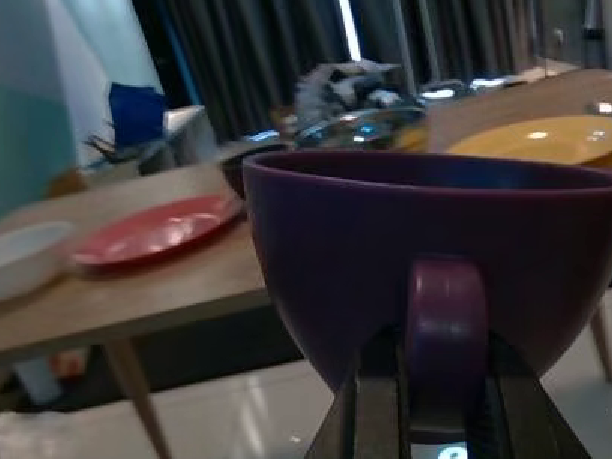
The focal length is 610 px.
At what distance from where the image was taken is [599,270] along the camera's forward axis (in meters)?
0.12

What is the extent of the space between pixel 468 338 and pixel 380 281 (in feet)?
0.09

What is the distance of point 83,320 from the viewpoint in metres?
0.57

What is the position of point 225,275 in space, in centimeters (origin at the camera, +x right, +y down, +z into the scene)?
(-7.2, 4.2, 56.7)

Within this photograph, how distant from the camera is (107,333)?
545 mm

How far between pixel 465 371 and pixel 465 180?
0.13m

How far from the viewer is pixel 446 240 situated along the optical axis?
0.344ft

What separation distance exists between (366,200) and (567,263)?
0.04 metres

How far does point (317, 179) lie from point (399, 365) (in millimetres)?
40

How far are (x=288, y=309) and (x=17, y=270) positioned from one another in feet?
1.93

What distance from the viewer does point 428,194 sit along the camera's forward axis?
102 millimetres

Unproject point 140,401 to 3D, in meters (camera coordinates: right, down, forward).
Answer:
(-0.352, 0.369, 1.322)

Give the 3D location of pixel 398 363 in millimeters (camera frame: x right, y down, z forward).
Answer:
(14, 21, 91)

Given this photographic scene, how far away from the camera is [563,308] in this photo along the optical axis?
119 millimetres

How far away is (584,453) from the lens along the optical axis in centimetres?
7.2

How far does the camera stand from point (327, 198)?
112 millimetres

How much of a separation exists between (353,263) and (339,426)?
0.132 feet

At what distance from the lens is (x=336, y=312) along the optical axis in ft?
0.40
